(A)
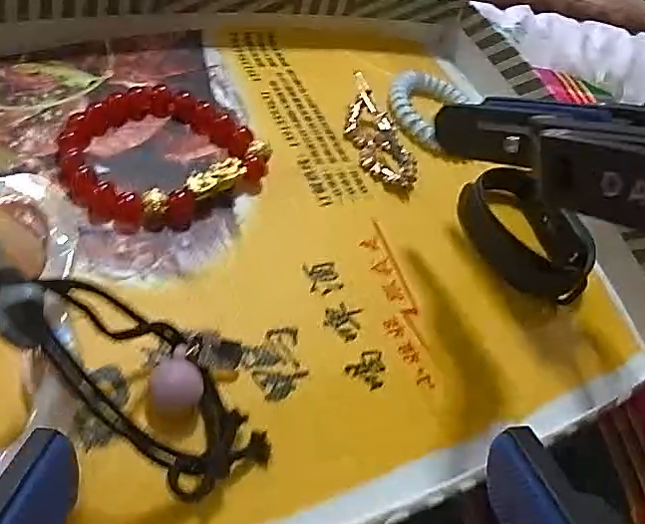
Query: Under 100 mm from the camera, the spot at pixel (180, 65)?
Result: No.
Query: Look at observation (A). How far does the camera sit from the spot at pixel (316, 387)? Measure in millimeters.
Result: Roughly 189 mm.
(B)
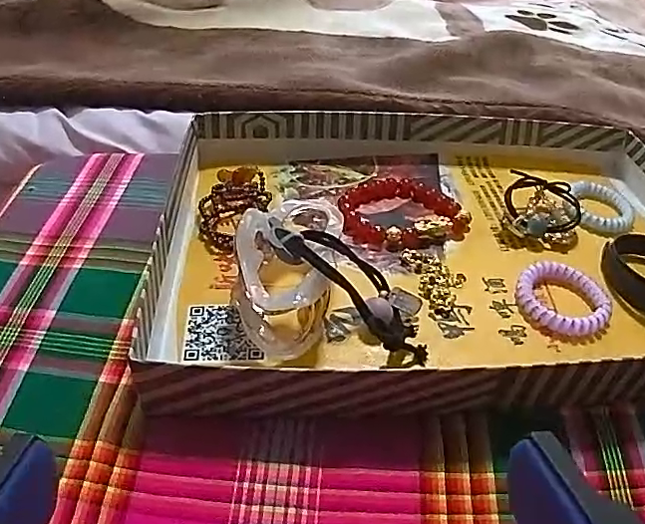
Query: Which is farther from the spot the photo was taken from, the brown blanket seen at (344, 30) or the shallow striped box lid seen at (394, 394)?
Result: The brown blanket.
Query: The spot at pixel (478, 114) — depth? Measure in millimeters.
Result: Roughly 615 mm.
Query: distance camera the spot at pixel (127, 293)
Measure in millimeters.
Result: Roughly 311 mm.
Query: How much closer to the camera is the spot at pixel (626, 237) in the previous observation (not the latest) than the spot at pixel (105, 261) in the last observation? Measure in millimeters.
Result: 66 mm.
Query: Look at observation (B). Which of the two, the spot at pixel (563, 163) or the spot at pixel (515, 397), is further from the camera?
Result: The spot at pixel (563, 163).
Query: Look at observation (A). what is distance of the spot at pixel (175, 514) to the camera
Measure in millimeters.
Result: Roughly 152 mm.
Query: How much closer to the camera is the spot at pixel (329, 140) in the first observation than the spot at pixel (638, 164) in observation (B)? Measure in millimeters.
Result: 154 mm.
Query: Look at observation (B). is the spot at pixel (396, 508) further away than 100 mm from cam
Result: Yes.
